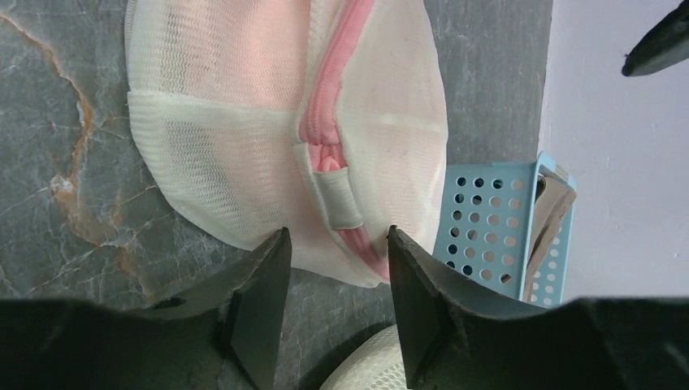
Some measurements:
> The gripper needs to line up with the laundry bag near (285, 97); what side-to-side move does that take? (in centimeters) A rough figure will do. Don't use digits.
two centimetres to the left
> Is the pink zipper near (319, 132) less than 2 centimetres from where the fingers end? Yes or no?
no
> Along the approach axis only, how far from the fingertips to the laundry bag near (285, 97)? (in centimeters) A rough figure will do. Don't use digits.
three centimetres
